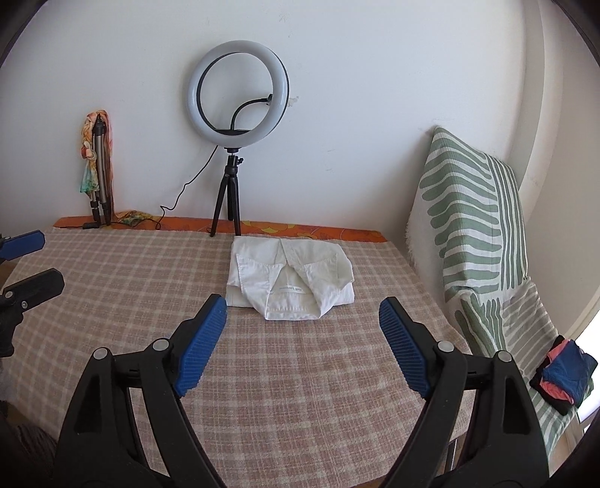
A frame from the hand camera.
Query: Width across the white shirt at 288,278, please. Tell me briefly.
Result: About 22.3 centimeters, judging by the image.
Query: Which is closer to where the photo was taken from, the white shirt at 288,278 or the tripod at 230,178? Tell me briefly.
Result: The white shirt, by the look of it.
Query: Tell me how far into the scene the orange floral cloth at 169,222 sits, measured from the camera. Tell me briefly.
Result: 57.1 centimeters or so.
